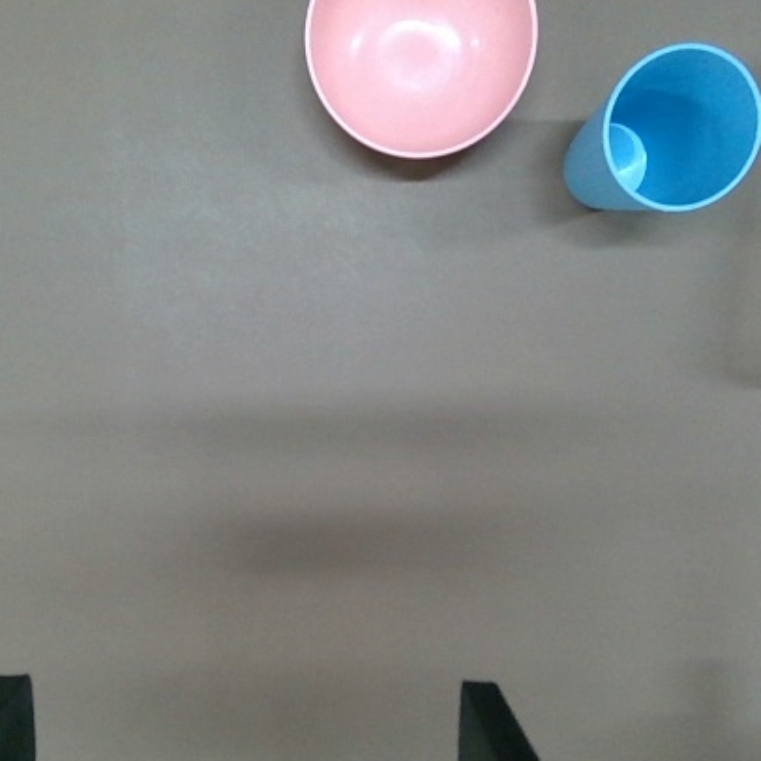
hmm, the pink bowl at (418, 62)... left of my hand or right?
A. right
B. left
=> A.
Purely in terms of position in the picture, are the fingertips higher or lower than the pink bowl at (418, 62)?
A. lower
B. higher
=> A.
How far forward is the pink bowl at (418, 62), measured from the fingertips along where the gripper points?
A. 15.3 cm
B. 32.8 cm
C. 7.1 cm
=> B.
